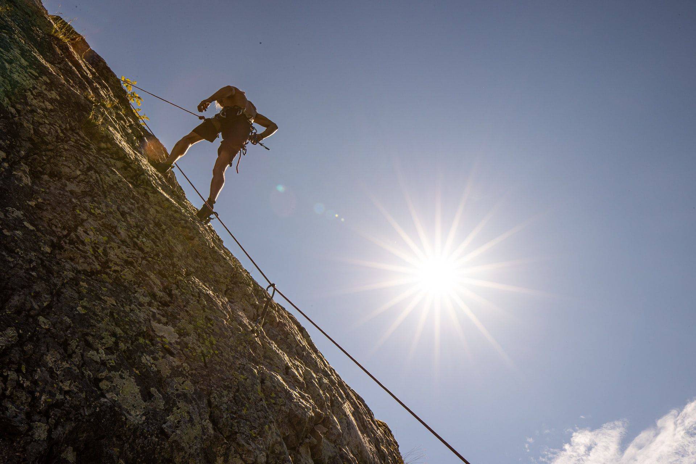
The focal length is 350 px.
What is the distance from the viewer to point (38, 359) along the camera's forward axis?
2232 mm

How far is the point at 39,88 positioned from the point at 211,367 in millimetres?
3690

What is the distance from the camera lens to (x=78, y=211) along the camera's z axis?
3.36m

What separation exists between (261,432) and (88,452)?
137 centimetres

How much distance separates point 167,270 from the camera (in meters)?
3.88

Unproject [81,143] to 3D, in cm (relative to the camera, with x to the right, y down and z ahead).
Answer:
(-305, -102, 404)

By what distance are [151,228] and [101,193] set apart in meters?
0.62

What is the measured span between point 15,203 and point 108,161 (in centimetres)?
148

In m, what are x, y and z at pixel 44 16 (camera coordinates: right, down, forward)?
(-4.70, -3.34, 5.46)

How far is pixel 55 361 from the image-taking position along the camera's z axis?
7.54 ft

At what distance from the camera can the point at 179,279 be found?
3.95 m

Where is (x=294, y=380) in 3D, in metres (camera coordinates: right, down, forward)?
(-0.66, 1.81, 4.31)

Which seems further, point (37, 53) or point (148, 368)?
point (37, 53)

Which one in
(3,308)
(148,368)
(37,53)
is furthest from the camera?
(37,53)

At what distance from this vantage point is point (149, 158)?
5.84m

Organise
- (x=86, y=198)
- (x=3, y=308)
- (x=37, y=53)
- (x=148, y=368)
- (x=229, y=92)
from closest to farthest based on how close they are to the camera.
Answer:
1. (x=3, y=308)
2. (x=148, y=368)
3. (x=86, y=198)
4. (x=37, y=53)
5. (x=229, y=92)

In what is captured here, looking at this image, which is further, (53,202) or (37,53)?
(37,53)

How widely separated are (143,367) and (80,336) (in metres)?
0.50

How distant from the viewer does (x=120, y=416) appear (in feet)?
7.90

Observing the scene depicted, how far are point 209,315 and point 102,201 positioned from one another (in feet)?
5.39

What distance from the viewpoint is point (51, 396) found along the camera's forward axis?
217 cm

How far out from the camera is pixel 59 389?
2225 millimetres
